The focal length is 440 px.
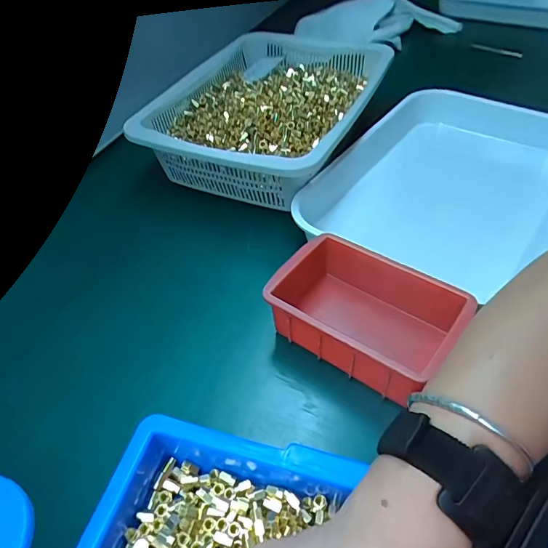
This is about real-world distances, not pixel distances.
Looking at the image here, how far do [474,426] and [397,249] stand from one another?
0.52 metres

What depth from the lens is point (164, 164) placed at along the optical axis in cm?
53.5

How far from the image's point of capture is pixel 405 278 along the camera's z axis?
370 millimetres

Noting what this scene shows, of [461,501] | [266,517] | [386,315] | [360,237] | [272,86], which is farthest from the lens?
[360,237]

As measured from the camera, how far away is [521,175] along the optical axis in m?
0.58

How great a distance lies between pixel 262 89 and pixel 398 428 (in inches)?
16.92

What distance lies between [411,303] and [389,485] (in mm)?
203

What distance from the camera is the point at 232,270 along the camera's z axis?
1.513 ft

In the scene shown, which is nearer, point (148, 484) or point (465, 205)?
point (148, 484)

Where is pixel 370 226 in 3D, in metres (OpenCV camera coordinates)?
(0.154, -0.076, 0.701)

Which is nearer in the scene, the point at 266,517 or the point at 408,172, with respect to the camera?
the point at 266,517

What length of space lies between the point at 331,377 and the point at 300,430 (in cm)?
5.5

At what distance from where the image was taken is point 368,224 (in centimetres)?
70.1

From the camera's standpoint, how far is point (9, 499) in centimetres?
22.1

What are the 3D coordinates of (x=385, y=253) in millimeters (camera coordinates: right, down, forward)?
(181, -34, 713)

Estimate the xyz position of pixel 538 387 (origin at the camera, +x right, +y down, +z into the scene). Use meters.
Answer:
(0.124, 0.053, 0.206)

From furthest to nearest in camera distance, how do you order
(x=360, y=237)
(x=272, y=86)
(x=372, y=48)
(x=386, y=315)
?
(x=360, y=237) > (x=372, y=48) > (x=272, y=86) > (x=386, y=315)

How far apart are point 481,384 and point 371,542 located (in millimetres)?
89

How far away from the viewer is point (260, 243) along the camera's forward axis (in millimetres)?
479

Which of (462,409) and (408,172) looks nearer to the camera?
(462,409)

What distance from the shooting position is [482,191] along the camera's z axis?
61.6 centimetres

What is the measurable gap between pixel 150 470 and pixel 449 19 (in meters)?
0.93

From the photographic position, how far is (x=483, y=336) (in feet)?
0.75
